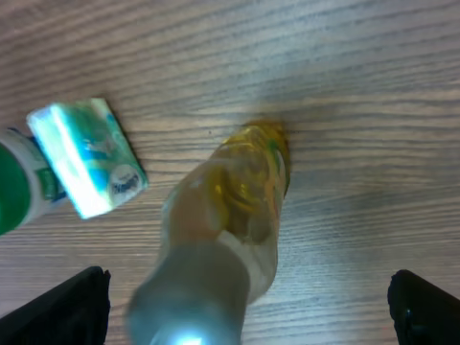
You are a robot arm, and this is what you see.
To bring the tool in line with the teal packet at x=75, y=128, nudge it left.
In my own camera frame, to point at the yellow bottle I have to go up.
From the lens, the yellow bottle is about 0.082m away.
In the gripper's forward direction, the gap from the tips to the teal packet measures 0.114m.
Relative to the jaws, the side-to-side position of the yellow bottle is 0.011m left.
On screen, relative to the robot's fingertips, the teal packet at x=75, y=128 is higher.
